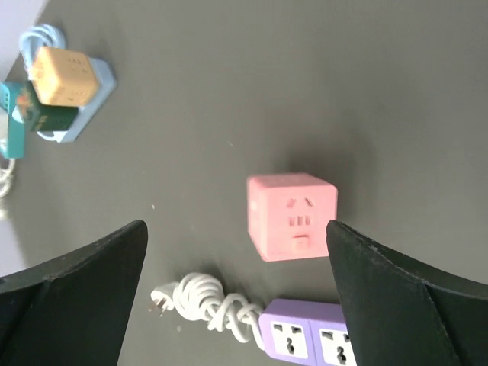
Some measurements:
<question>Position of the purple power strip w.r.t. the fingertips, camera axes x right, y down, z forward, in inches.</question>
<answer>2.4, 4.7, 5.3</answer>
